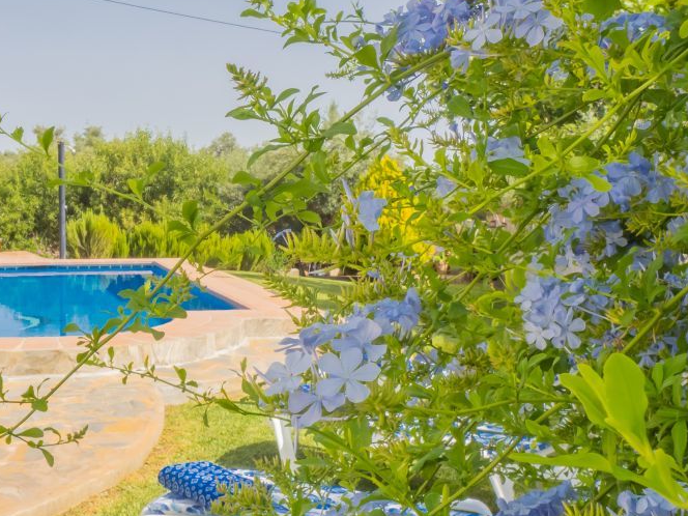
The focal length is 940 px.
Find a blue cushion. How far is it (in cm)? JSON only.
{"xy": [202, 481], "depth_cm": 383.3}
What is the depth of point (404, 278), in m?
2.017
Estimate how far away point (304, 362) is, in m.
1.908
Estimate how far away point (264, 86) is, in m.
2.012
